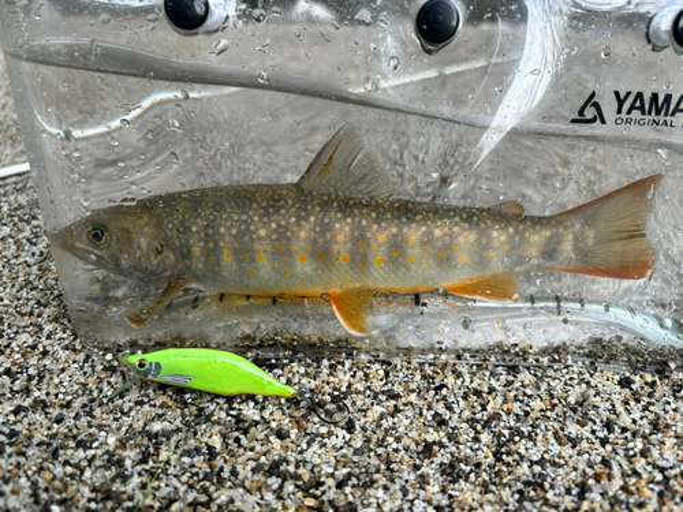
The fish @ column 355, row 240 and the spot at column 502, row 283 sit about 5 centimeters from each other.
The fishing lure @ column 206, row 372 and the spot at column 164, row 169 sit about 7 centimeters from each other.
The spot at column 454, row 434 and the spot at column 450, row 183 sit about 9 centimeters from each other.
